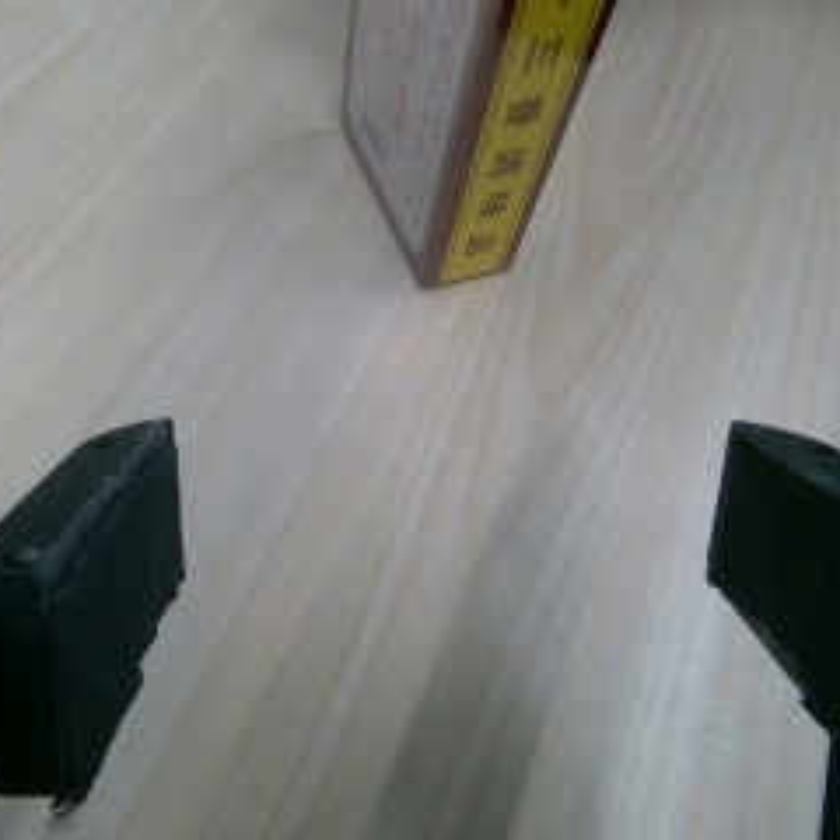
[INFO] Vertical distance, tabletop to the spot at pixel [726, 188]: 0.000 m.
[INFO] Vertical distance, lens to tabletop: 0.142 m.
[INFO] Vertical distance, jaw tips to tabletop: 0.040 m.
